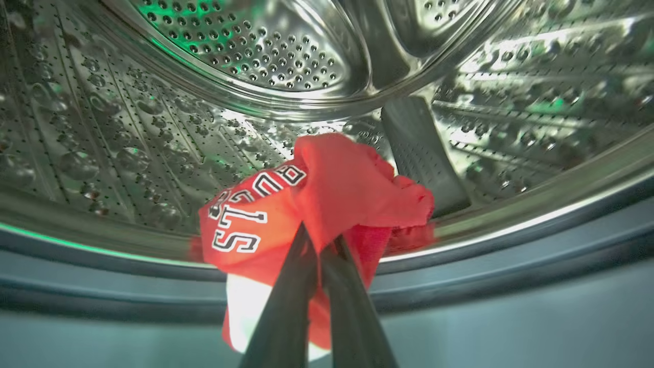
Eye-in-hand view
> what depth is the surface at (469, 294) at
About 13.2 cm.
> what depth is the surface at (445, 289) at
About 13.8 cm.
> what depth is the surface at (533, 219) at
About 13.2 cm.
